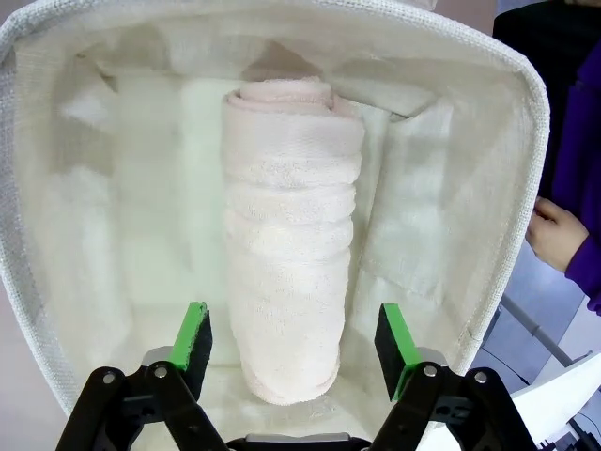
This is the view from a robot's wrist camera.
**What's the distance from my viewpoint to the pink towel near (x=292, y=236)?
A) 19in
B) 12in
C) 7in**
C

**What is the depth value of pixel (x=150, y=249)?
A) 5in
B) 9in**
B

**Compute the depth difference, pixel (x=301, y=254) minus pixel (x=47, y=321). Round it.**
3in

